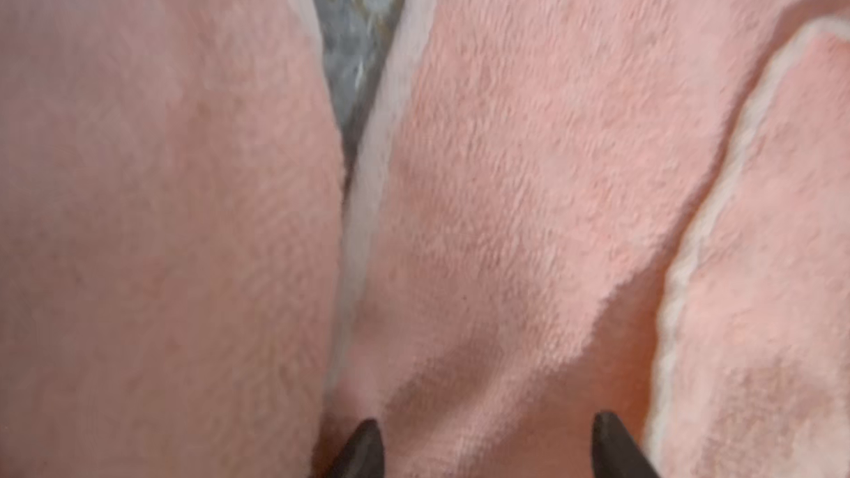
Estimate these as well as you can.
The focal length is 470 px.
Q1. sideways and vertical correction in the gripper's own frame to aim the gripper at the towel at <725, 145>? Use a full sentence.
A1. The sideways and vertical offset from the gripper's axis to the towel at <725, 145> is 6.6 cm right and 3.7 cm up.

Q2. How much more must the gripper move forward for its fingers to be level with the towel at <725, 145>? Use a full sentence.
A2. Ignoring sideways offset, the towel at <725, 145> is ahead of the fingertips along the approach axis by 5.4 cm.

